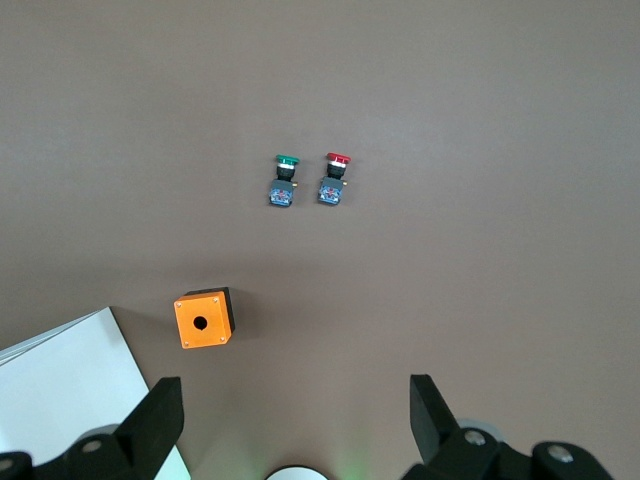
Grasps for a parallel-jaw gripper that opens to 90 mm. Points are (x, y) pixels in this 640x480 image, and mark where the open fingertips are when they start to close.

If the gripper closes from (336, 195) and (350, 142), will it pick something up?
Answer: No

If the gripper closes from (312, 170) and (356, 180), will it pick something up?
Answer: Yes

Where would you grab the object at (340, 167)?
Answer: [[317, 174], [350, 183]]

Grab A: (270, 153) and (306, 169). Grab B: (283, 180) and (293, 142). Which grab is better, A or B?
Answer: A

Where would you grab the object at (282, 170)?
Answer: [[269, 177], [303, 184]]

